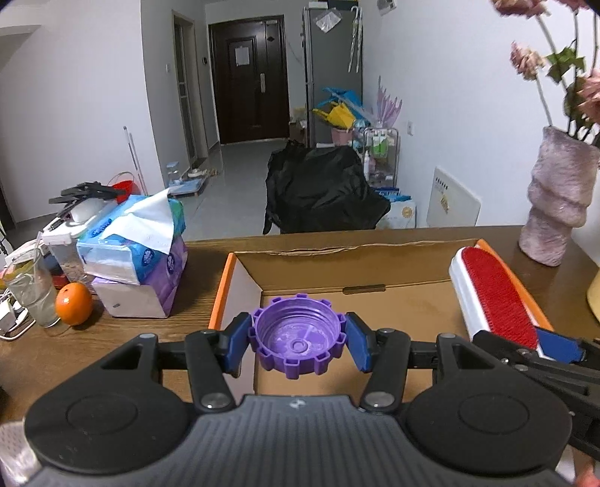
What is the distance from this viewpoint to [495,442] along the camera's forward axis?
0.117 feet

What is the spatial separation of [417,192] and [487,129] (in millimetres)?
746

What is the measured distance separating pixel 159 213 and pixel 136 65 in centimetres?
245.3

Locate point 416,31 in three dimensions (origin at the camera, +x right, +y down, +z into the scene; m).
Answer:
(0.671, -1.248, 1.132)

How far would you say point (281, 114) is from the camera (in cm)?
411.8

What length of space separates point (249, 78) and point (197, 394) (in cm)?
461.9

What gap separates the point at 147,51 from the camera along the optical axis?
69.89 inches

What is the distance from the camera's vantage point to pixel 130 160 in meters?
2.217

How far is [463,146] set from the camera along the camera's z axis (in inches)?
39.77

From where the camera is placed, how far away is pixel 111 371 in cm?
6.1

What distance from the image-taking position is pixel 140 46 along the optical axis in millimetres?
1648

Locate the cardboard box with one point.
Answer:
(398, 259)

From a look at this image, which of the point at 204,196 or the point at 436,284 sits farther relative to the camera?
the point at 204,196

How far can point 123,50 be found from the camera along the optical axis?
5.336 ft

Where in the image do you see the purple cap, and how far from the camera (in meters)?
(298, 341), 0.140 meters

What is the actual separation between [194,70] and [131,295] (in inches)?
152.73

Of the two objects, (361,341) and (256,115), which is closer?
(361,341)

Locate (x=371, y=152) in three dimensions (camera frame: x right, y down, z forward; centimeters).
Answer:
(47.5, -64.1, 173.1)

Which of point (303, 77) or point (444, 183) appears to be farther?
point (303, 77)
